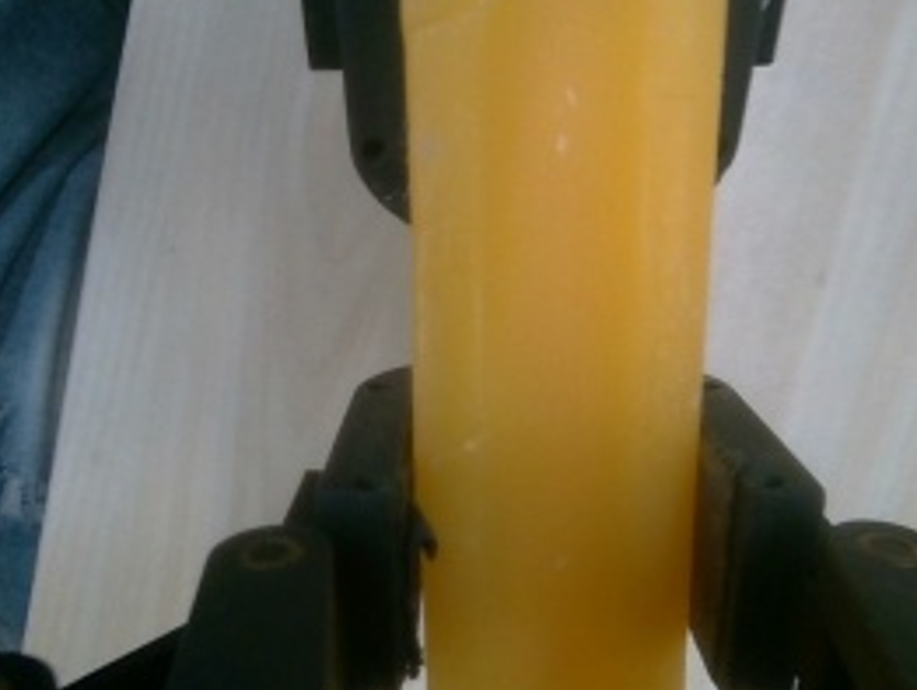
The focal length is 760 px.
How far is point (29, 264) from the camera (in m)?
0.20
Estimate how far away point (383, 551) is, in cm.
6.9
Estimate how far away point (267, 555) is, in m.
0.07
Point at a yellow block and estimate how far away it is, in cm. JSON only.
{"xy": [558, 376], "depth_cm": 6.9}
